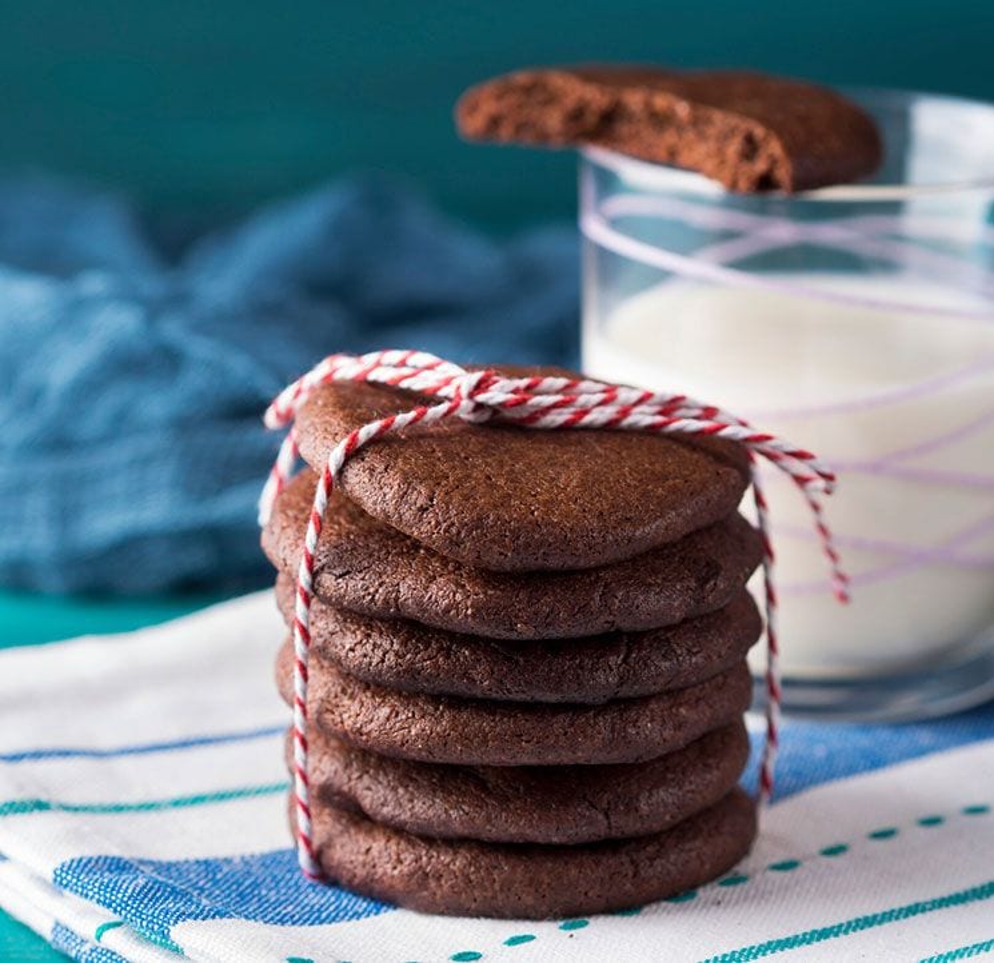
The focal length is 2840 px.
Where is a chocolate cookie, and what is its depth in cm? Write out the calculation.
Pixel: (507, 599)
Edge pixels: (271, 559), (735, 591)
Apparent size = √((735 − 271)² + (591 − 559)²) = 465 px
Real size ≈ 6.8 cm
Depth = focal length × real size / apparent size = 2840 × 6.8 / 465 = 41.5 cm
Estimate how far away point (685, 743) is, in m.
0.43
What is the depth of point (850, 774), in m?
0.49
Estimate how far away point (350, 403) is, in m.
0.43
